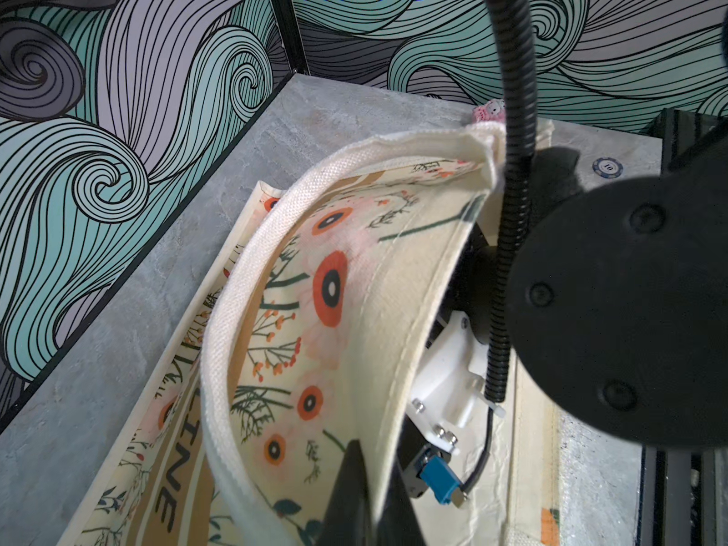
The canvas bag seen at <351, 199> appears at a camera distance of 7 inches.
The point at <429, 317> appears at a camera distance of 4 inches.
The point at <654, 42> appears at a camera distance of 18 inches.
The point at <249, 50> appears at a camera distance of 24 inches.
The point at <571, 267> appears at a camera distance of 3 inches.
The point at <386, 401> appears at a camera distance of 3 inches.
